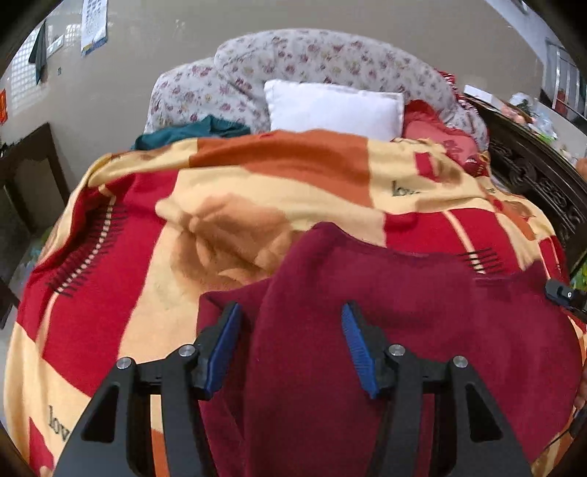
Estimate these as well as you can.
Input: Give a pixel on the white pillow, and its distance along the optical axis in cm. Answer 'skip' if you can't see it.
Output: (334, 106), 49.9 cm
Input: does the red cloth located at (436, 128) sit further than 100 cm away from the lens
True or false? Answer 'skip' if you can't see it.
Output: false
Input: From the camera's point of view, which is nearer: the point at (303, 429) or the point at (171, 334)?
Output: point at (303, 429)
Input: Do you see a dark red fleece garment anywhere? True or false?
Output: true
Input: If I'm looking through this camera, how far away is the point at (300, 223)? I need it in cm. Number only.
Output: 21.5
